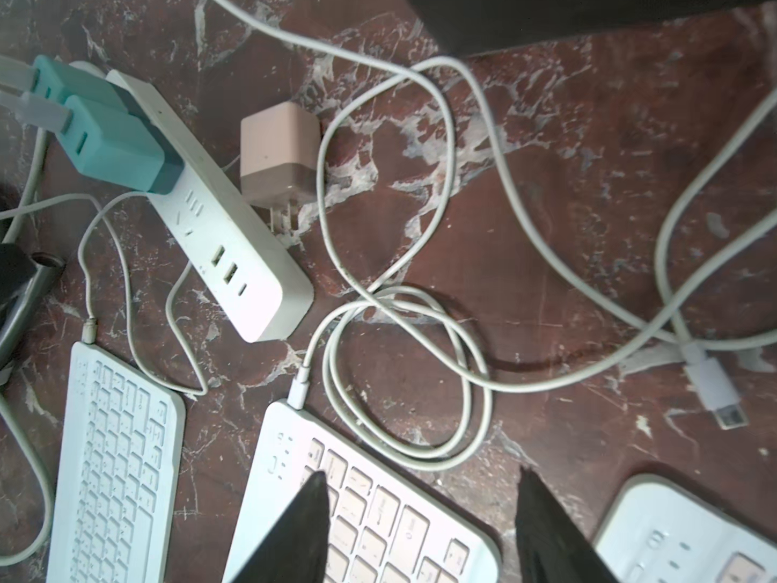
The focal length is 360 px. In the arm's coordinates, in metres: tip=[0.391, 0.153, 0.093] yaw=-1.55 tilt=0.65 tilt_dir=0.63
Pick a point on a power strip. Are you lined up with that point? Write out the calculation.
Power strip: at (255, 280)
Going straight down, the gripper lands at: (488, 413)
Error right in the image ≈ -0.123 m
Error up in the image ≈ 0.057 m
Image right, in the arm's axes = (cos(yaw), sin(yaw)) = (cos(-1.55), sin(-1.55)) = (0.021, -1.000)
Image up, in the arm's axes = (-sin(yaw), cos(yaw)) = (1.000, 0.021)
Move = error right × image right + error up × image up = -0.123 × (0.021, -1.000) + 0.057 × (1.000, 0.021) = (0.054, 0.124) m
Target = tip + move = (0.391, 0.153) + (0.054, 0.124) = (0.445, 0.277) m
Distance to move = √(0.054² + 0.124²) = 0.135 m
Lined up (within 0.02 m)? 0.135 ≥ 0.02, so no
